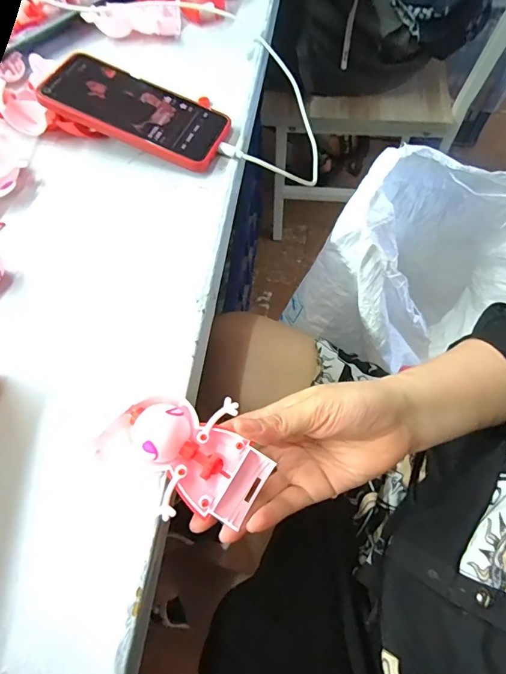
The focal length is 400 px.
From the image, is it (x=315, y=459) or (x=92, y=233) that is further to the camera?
(x=92, y=233)

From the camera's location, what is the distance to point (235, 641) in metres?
0.397

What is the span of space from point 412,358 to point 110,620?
43.6 cm

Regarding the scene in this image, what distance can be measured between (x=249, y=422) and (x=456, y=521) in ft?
0.610

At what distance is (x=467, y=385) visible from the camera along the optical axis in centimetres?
29.3

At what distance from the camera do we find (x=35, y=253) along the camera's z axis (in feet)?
1.141

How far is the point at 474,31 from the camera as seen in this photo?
81.2 centimetres

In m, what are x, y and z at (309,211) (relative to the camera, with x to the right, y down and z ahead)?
(0.173, -0.387, 1.234)

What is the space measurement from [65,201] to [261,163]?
18.6 cm

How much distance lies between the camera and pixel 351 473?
267mm

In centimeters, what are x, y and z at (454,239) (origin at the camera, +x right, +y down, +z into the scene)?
(28.5, -13.8, 56.7)

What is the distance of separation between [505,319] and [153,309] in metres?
0.305

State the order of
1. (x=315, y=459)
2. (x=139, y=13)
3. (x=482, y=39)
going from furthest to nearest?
(x=482, y=39) > (x=139, y=13) > (x=315, y=459)

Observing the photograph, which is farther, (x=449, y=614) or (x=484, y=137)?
(x=484, y=137)

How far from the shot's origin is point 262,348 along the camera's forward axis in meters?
0.462

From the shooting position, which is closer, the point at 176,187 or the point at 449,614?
the point at 449,614

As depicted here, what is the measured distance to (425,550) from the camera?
298 mm

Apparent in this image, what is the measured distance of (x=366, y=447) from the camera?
0.267m

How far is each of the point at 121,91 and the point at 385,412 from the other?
367 millimetres

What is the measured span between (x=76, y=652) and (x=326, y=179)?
1.291 meters

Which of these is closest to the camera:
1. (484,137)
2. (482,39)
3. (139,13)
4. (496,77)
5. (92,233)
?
(92,233)

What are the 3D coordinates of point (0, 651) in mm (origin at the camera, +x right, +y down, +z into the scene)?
(-139, 173, 220)

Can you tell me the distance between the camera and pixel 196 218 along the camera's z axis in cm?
34.7
